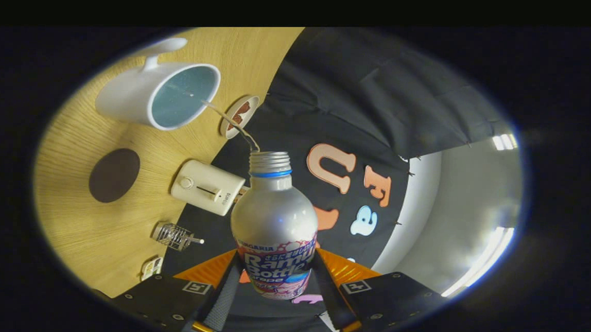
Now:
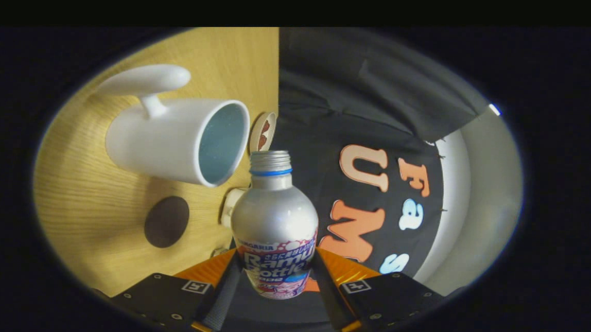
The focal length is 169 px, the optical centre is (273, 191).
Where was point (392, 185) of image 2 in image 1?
[352, 189]
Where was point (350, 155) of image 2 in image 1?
[320, 153]
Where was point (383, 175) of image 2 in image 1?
[346, 178]
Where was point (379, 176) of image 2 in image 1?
[342, 178]
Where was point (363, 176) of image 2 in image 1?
[326, 174]
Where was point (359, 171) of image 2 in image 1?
[324, 169]
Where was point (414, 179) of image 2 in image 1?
[376, 188]
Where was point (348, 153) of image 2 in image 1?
[318, 150]
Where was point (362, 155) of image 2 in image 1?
[331, 155]
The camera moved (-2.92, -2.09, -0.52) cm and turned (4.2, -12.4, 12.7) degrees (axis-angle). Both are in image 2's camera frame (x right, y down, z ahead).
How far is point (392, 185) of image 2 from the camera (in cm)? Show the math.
In image 1: (352, 189)
Lens distortion: too large to triangulate
Estimated depth ≈ 69.9 cm
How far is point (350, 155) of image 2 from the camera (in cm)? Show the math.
In image 1: (320, 153)
Lens distortion: too large to triangulate
Estimated depth ≈ 74.1 cm
